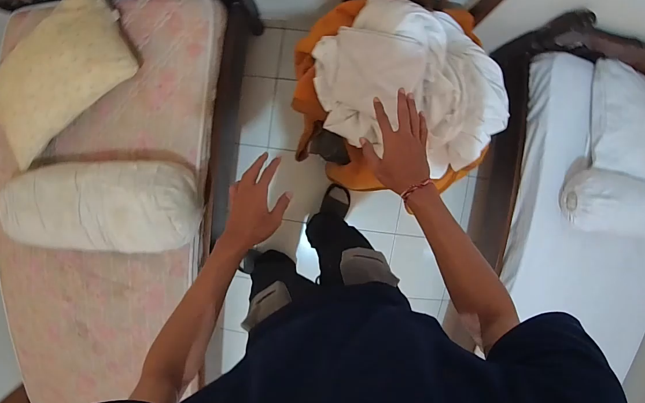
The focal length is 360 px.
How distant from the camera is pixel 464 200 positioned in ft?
4.98

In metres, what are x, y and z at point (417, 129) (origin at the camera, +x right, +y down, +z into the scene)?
(0.162, -0.119, 0.579)

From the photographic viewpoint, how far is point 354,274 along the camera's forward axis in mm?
692

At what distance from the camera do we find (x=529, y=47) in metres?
1.00

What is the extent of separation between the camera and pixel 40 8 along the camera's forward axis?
88.7 cm

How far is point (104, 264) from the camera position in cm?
105.8

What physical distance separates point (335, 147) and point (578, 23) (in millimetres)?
826

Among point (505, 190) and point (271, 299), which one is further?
point (505, 190)

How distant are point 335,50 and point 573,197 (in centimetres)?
82.3

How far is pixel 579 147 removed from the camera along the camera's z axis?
95.2cm

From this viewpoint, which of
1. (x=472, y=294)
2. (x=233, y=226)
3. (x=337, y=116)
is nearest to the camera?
(x=472, y=294)

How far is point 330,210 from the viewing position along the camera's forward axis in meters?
1.59

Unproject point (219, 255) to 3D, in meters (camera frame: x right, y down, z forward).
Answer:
(-0.158, 0.086, 0.534)

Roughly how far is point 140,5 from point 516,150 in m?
1.33

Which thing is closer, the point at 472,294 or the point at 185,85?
the point at 472,294

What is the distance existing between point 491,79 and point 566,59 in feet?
1.28

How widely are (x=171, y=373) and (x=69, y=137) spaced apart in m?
0.98

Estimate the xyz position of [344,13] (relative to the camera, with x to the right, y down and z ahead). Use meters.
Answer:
(0.064, -0.497, 0.854)

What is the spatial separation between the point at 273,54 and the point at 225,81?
44.9cm

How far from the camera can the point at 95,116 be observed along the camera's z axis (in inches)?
38.37

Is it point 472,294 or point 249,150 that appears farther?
point 249,150

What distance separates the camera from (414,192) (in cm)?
54.8

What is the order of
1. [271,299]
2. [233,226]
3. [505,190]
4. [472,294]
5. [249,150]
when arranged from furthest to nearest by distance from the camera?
[249,150] → [505,190] → [271,299] → [233,226] → [472,294]
